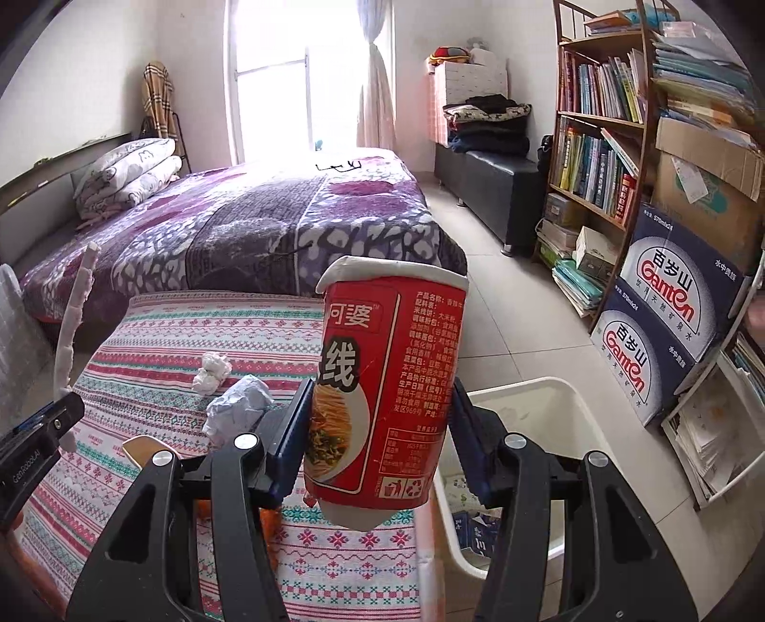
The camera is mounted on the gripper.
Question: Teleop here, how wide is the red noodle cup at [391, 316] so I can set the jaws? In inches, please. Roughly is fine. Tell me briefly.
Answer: It measures about 2 inches.

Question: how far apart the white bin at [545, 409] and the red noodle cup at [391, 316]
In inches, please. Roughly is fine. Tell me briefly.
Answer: roughly 15 inches

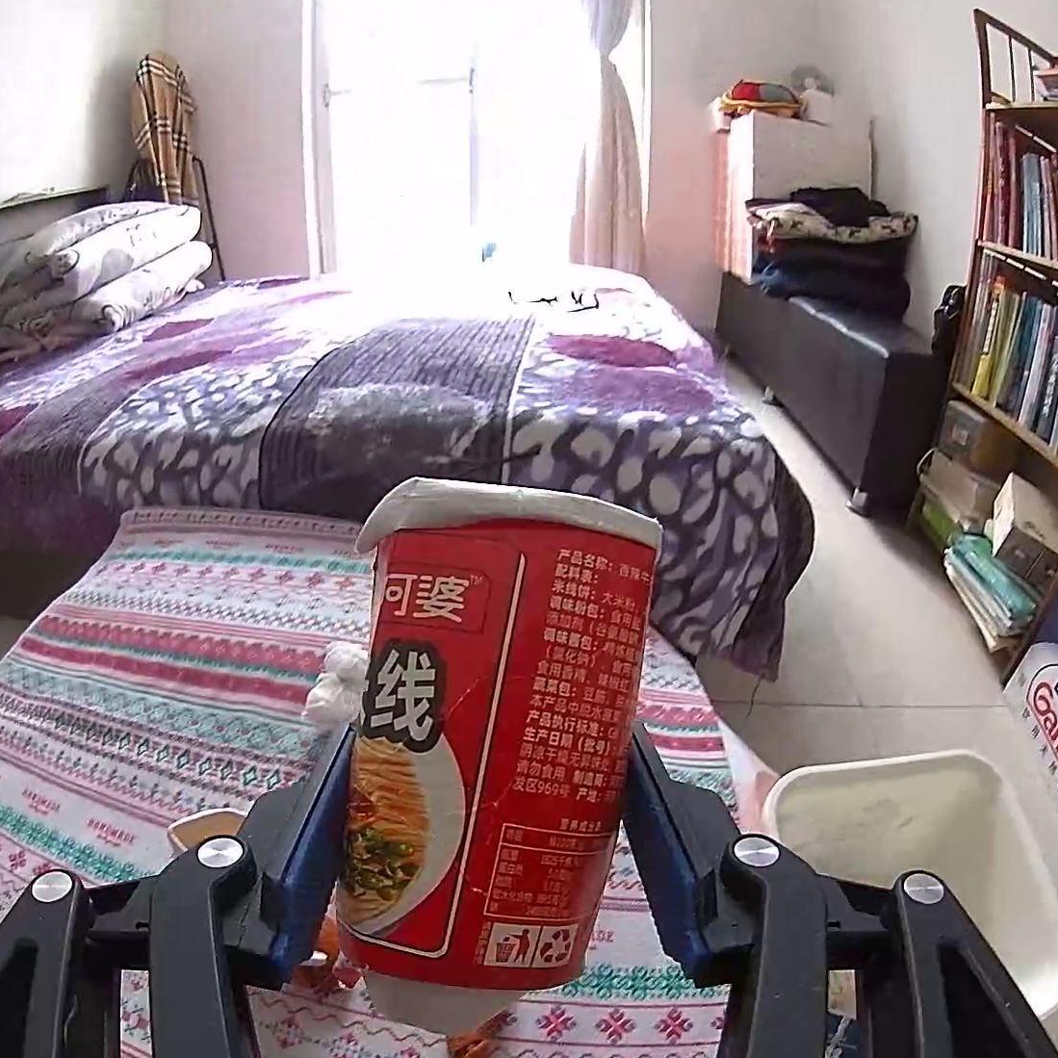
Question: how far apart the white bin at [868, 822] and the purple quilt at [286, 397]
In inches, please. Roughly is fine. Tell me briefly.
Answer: roughly 28 inches

